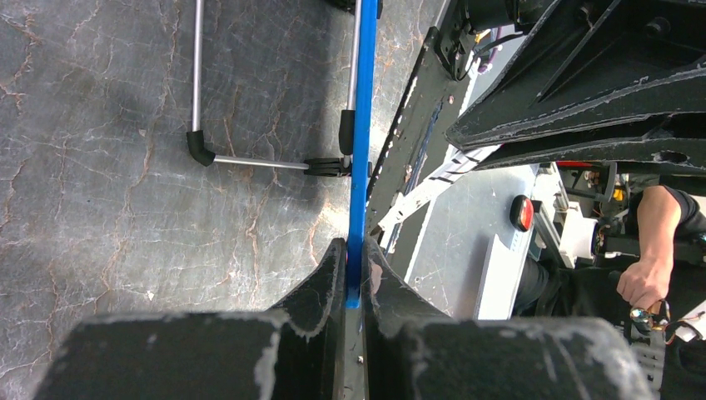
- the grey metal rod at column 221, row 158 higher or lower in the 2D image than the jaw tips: higher
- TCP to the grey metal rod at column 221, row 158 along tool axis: 11.0 cm
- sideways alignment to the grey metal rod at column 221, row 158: 9.7 cm to the left
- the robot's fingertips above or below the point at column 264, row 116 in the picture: below
